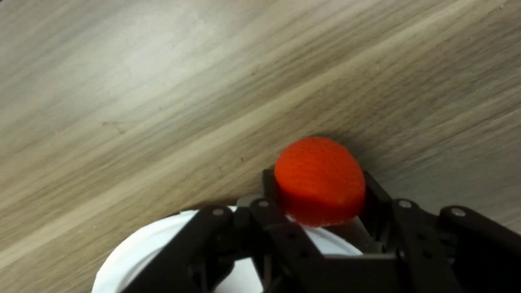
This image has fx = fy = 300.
Input: how wide is the orange toy, more than 2 cm?
Output: yes
Input: From the camera, how far is the orange toy?
Output: about 14.0 cm
